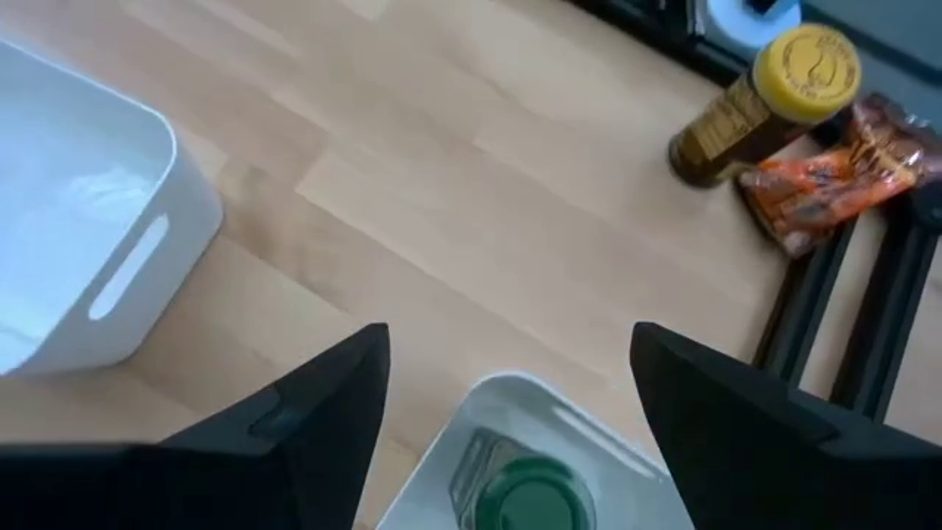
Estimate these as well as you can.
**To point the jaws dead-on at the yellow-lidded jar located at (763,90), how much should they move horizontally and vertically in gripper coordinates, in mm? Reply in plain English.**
The alignment correction needed for the yellow-lidded jar located at (763,90) in the gripper's own frame is 144 mm right and 52 mm up.

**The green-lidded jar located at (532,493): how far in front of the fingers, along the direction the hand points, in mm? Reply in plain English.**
Along where the gripper points, the separation between its tips and the green-lidded jar located at (532,493) is 51 mm.

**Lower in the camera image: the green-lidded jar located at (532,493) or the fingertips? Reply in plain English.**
In the camera image, the green-lidded jar located at (532,493) appears lower than the fingertips.

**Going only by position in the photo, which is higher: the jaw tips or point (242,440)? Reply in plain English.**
The jaw tips are higher in the photo.

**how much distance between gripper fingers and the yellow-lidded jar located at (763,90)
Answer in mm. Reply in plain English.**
The distance from the fingertips to the yellow-lidded jar located at (763,90) is 227 mm.

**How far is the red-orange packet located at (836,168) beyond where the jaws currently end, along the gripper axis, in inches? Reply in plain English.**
Looking down the gripper's axis, the fingertips are behind the red-orange packet located at (836,168) by 8.8 in.

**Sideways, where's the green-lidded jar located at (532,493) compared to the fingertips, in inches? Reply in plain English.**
The sideways correction needed to align the end effector with the green-lidded jar located at (532,493) is 0.6 in right.

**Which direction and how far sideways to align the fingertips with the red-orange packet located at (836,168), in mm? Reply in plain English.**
The TCP must translate sideways to align with the red-orange packet located at (836,168), by 236 mm right.

